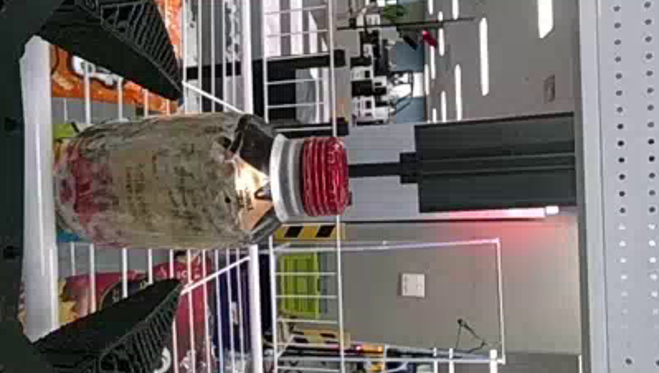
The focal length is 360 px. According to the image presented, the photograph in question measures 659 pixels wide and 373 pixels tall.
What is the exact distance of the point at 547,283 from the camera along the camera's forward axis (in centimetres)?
183.4

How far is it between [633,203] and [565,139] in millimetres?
1053

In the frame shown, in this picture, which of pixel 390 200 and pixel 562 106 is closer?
pixel 390 200

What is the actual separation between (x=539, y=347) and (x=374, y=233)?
3.344 feet

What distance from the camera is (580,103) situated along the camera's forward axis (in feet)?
1.139

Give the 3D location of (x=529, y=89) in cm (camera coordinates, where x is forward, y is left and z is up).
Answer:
(407.9, -227.3, 110.0)

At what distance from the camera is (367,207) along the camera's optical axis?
6.533 feet

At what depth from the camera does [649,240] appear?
1.111 feet

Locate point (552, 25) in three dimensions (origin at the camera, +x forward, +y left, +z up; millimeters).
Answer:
(3478, -2164, 1565)

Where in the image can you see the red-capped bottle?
(172,182)

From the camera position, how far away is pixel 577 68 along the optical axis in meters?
0.350

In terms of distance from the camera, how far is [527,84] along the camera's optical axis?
4.110 m

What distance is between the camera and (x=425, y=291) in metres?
1.916

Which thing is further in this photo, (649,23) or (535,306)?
(535,306)

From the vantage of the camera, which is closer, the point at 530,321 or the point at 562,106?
the point at 530,321

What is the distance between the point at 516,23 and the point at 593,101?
490.9 centimetres

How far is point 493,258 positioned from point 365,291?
69.0 centimetres

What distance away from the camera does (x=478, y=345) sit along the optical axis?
1.796 m
